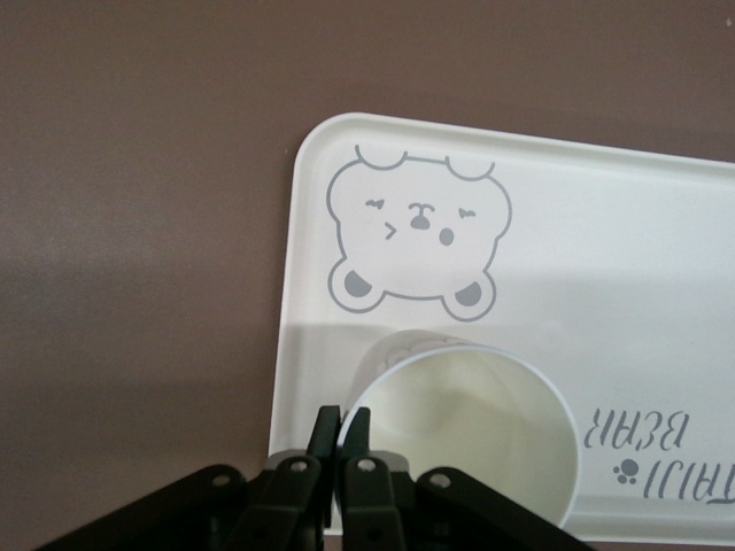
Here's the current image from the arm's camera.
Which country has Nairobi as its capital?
Kenya

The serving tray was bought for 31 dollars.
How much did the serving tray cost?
The serving tray cost 31 dollars.

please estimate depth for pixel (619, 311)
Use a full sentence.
Pixel (619, 311) lies at roughly 10.2 inches from the camera.

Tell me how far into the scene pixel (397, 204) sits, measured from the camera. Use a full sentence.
The depth of pixel (397, 204) is 9.6 inches.

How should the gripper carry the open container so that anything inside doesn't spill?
Keep it upright and move slowly.

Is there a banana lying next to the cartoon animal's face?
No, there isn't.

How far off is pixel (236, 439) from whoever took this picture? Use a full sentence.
From where the picture was taken, pixel (236, 439) is about 9.4 inches away.

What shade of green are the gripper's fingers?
They're black, not green.

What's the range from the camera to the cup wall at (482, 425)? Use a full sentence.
The scene depth at the cup wall at (482, 425) is 8.3 inches.

